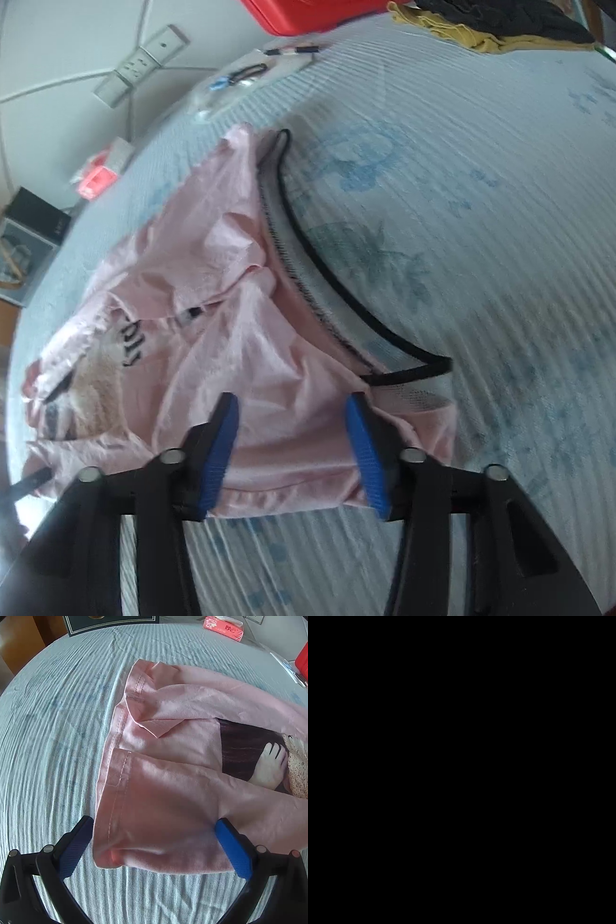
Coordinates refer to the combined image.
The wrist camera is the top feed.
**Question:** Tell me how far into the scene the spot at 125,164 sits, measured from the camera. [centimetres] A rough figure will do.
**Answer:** Depth: 41 centimetres.

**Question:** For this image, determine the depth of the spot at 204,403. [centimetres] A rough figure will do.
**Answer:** Around 14 centimetres.

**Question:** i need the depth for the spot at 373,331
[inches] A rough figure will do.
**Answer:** About 5 inches from the camera.

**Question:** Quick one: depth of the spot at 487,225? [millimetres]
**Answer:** About 128 millimetres from the camera.

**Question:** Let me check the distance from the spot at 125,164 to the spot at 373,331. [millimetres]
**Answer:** Looks like 539 millimetres.

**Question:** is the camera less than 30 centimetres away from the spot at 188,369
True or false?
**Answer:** true

